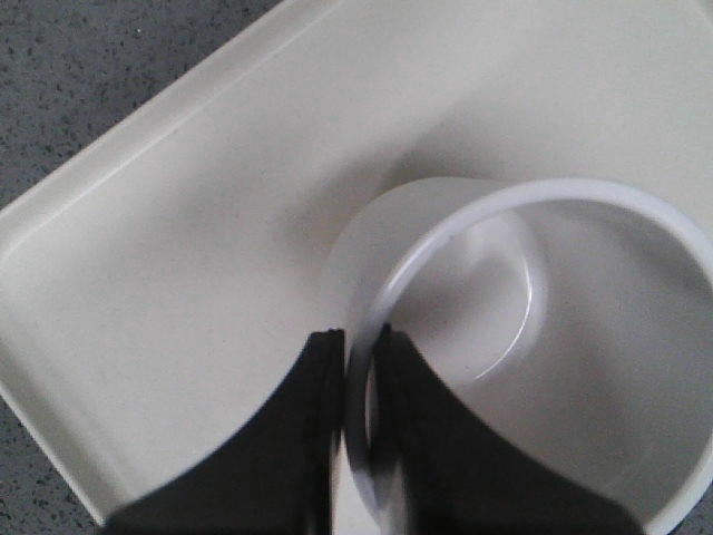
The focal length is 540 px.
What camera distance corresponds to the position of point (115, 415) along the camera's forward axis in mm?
208

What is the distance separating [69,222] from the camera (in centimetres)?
20.7

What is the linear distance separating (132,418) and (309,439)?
0.525 ft

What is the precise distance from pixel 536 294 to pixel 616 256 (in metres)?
0.042

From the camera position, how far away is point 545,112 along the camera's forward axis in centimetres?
21.3

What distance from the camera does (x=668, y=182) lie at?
214 millimetres

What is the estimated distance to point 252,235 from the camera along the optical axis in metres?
0.210

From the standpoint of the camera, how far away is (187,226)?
0.209m

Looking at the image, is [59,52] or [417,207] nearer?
[417,207]

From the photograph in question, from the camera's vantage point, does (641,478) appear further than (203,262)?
No

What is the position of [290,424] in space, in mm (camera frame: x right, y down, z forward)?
(-10, 26, 79)

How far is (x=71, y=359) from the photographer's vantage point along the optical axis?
208mm

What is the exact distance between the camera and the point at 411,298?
19.6 centimetres

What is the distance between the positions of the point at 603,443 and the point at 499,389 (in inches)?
1.69

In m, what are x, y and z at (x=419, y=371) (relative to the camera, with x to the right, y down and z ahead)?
(0.011, 0.023, 0.097)

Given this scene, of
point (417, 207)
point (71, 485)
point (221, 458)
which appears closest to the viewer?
point (221, 458)

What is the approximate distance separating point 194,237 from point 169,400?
62 mm

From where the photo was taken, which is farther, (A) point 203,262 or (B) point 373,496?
(A) point 203,262

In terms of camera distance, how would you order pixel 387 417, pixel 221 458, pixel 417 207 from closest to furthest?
pixel 221 458, pixel 387 417, pixel 417 207

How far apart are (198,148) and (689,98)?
7.50 inches

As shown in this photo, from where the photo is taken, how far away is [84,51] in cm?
21.1

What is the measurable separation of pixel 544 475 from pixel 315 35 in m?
0.183

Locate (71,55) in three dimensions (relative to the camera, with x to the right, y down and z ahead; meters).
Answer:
(-0.109, -0.072, 0.211)
